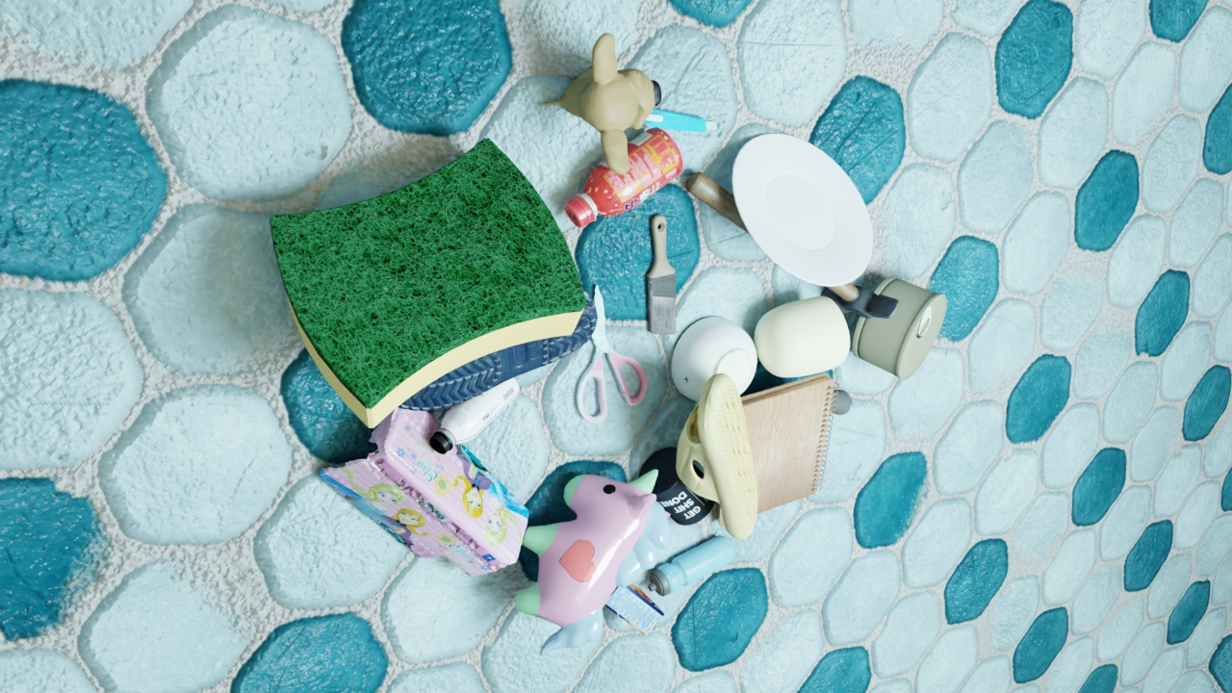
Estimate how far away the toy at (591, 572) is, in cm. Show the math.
Opposite edges: (655, 495), (540, 652)
Physical size ≈ 22.9 cm
Size in pixels = sqrt((655 - 540)^2 + (652 - 495)^2) = 195 px
Focal length ≈ 880 px
Depth = focal length * physical size / size in pixels = 880 * 22.9 / 195 = 103.3 cm
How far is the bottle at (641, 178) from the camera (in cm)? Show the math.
Opposite edges: (569, 219), (676, 143)
Physical size ≈ 14.4 cm
Size in pixels = sqrt((676 - 569)^2 + (219 - 143)^2) = 131 px
Depth = focal length * physical size / size in pixels = 880 * 14.4 / 131 = 96.7 cm
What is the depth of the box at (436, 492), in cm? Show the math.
Opposite edges: (374, 429), (513, 563)
Physical size ≈ 21.5 cm
Size in pixels = sqrt((513 - 374)^2 + (563 - 429)^2) = 193 px
Depth = focal length * physical size / size in pixels = 880 * 21.5 / 193 = 98.0 cm
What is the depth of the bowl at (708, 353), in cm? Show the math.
Opposite edges: (670, 360), (757, 359)
Physical size ≈ 10.9 cm
Size in pixels = sqrt((757 - 670)^2 + (360 - 359)^2) = 87 px
Depth = focal length * physical size / size in pixels = 880 * 10.9 / 87 = 110.3 cm
